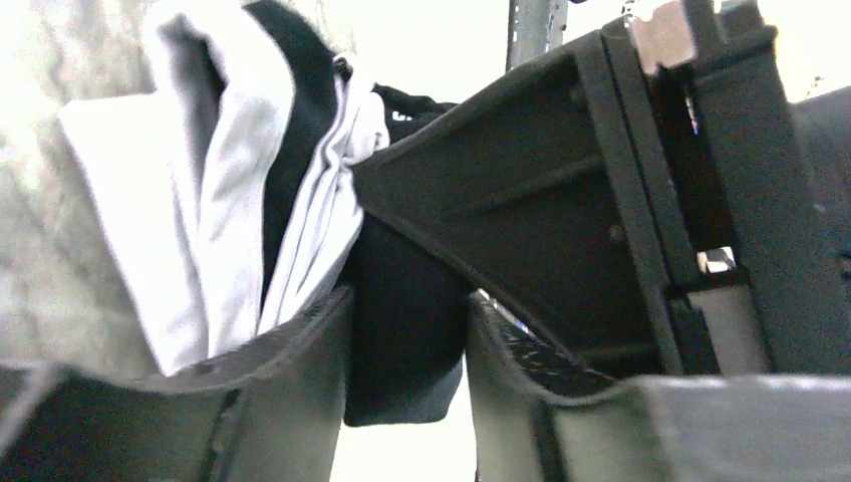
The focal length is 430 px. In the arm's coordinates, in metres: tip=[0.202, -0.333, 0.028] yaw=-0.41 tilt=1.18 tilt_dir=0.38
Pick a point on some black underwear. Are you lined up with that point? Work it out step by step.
Black underwear: pixel (402, 330)
Where the gripper would land if it went straight down: (357, 285)
Gap right in the image ≈ -0.020 m, after correcting for the viewing angle (in raw pixels, the point is right of the landing spot)
Gap up in the image ≈ -0.003 m
Image right, in the arm's axes = (cos(yaw), sin(yaw)) = (cos(-0.41), sin(-0.41)) = (0.917, -0.399)
Image up, in the arm's axes = (-sin(yaw), cos(yaw)) = (0.399, 0.917)
Move = gap right · image right + gap up · image up = -0.020 · (0.917, -0.399) + (-0.003) · (0.399, 0.917) = (-0.020, 0.005) m
Goal = tip + move = (0.202, -0.333) + (-0.020, 0.005) = (0.182, -0.328) m
Length of the move = √((-0.020)² + 0.005²) = 0.021 m
Lined up (within 0.02 m)? 0.021 ≥ 0.02, so no
